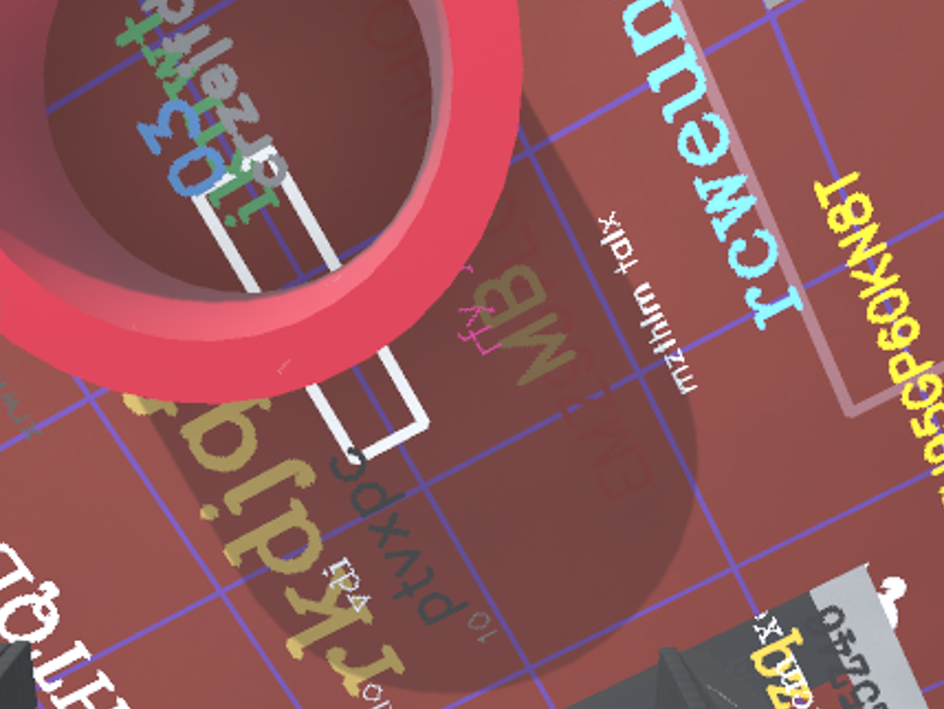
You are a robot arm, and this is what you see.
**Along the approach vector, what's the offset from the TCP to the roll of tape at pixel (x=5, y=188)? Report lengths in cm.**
3.0 centimeters

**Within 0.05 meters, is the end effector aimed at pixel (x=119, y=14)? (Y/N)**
N

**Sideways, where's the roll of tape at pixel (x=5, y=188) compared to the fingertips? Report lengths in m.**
0.057 meters left

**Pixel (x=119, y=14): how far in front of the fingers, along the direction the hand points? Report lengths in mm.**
62 millimeters

